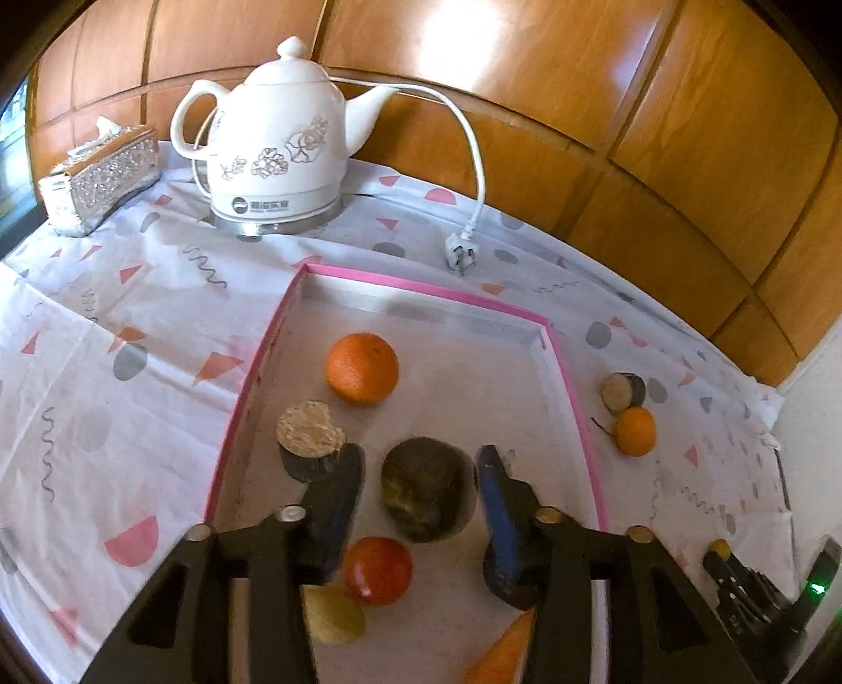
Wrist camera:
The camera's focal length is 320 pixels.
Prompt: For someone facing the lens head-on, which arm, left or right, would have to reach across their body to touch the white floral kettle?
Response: left

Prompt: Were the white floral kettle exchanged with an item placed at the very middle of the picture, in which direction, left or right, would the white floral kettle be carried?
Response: right

